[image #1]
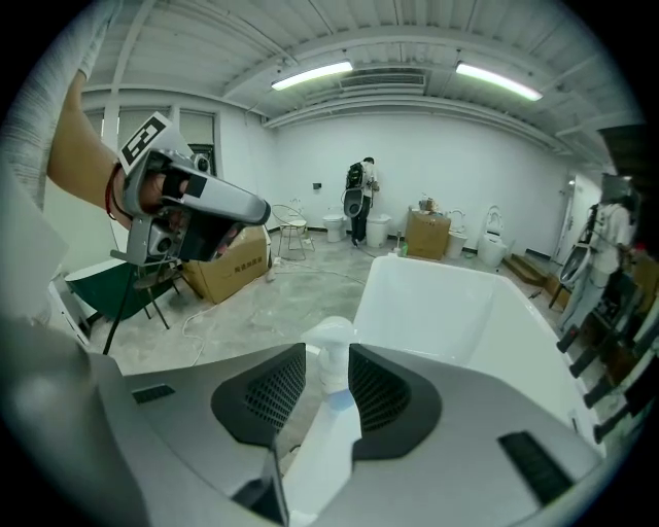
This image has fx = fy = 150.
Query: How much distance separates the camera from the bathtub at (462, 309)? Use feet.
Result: 2.1 ft
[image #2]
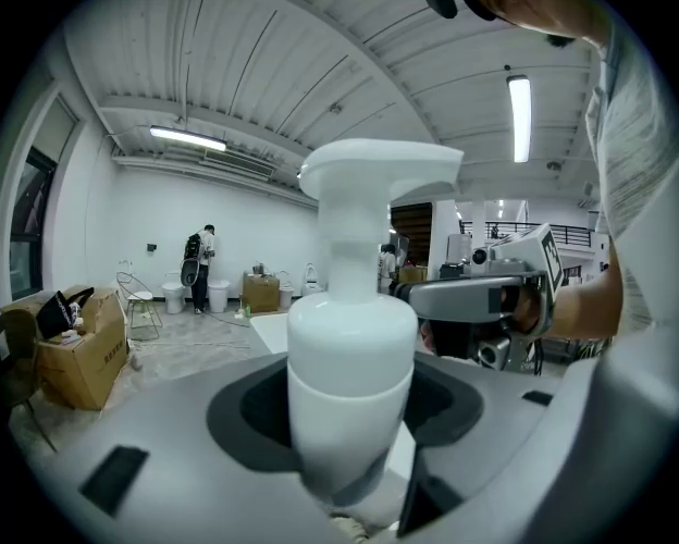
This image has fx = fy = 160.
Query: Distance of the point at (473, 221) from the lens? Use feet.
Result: 8.3 ft
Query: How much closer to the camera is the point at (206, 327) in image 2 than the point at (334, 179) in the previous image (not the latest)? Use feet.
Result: 3.7 ft
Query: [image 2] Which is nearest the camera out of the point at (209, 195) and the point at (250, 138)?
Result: the point at (250, 138)
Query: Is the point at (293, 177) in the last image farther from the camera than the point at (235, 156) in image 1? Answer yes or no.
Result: yes
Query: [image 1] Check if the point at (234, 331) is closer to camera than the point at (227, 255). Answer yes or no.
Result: yes
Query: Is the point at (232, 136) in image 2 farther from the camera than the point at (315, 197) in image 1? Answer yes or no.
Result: no
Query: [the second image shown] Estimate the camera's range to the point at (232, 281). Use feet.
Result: 11.5 ft
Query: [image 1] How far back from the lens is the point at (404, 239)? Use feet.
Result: 10.4 ft
